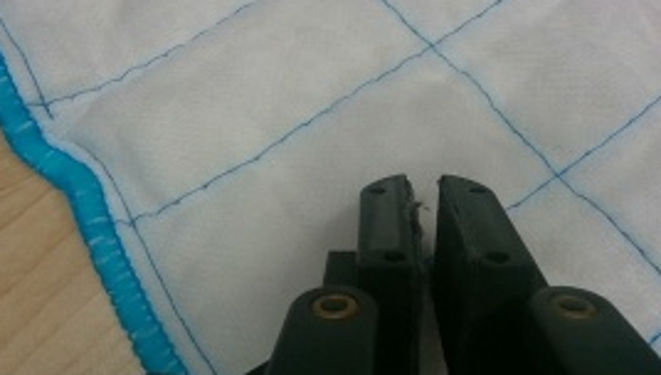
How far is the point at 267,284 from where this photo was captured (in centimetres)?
11.3

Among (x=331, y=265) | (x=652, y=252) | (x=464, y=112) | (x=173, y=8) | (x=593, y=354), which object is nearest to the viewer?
(x=593, y=354)

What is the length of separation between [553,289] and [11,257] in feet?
0.378

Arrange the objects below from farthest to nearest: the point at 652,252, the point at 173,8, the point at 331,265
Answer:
the point at 173,8 → the point at 652,252 → the point at 331,265

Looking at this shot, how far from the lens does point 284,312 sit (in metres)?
0.110

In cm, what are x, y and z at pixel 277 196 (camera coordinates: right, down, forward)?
(-1.2, 0.2, 12.3)

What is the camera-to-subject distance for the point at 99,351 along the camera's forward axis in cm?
11.1

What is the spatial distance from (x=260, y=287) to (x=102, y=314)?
34 mm

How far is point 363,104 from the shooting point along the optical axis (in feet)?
0.433

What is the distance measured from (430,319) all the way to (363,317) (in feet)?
0.094

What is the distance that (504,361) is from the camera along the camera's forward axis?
0.246ft

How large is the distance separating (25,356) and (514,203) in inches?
4.23

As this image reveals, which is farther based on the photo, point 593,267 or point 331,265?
point 593,267

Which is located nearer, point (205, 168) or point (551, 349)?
point (551, 349)

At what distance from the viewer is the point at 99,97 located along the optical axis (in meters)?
0.143

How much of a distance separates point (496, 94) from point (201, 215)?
0.249ft

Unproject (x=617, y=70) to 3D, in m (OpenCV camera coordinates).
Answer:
(0.071, -0.029, 0.128)

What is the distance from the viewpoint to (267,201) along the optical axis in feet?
0.403

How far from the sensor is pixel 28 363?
0.112 metres

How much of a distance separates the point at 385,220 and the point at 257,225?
0.142 ft

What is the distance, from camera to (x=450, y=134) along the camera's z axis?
4.92 inches

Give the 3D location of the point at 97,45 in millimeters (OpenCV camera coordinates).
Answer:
(-64, -39, 152)

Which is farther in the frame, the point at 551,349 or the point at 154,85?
the point at 154,85
